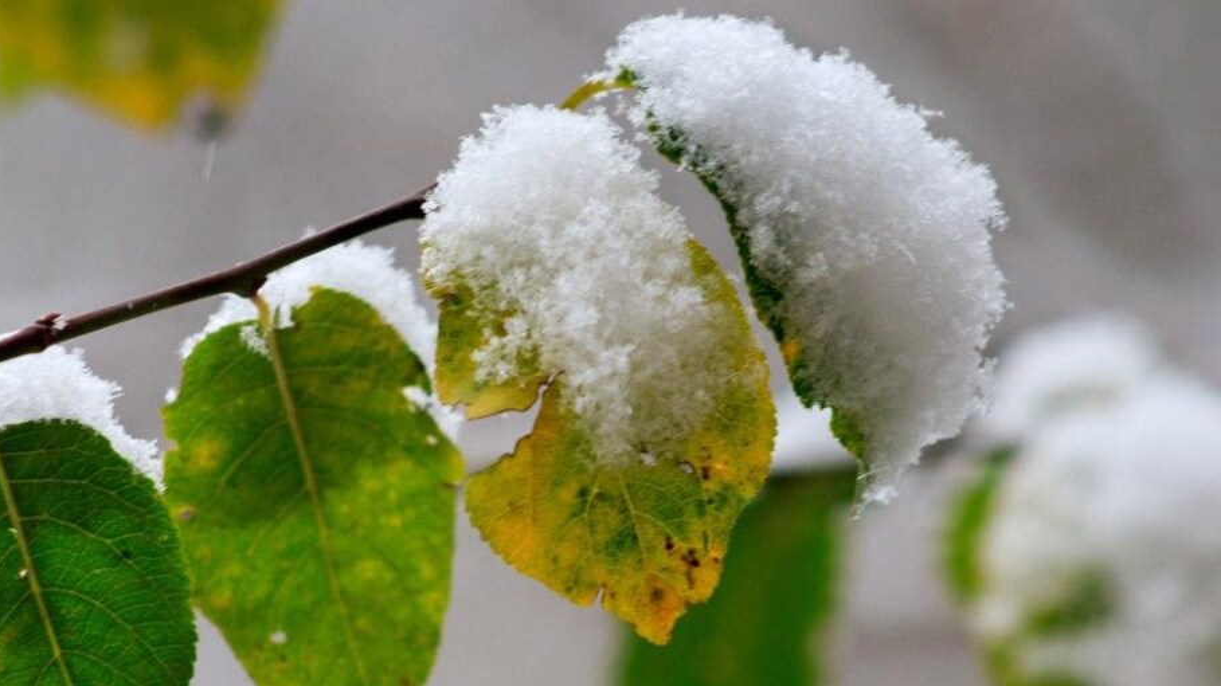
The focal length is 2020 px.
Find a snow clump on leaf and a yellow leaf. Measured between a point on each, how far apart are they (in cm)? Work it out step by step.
Snow clump on leaf: at (833, 223), depth ≈ 20.3 cm
Yellow leaf: at (638, 500), depth ≈ 20.8 cm
Gap in the image plane ≈ 3.4 cm
Depth gap = 20.8 − 20.3 = 0.5 cm
Distance = √(gap in the image plane² + depth gap²) = √(3.4² + 0.5²) = 3.4 cm
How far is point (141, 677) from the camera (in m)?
0.215
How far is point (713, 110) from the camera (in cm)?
20.2
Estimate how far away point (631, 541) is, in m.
0.209
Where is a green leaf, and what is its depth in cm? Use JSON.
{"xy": [317, 513], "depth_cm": 23.9}
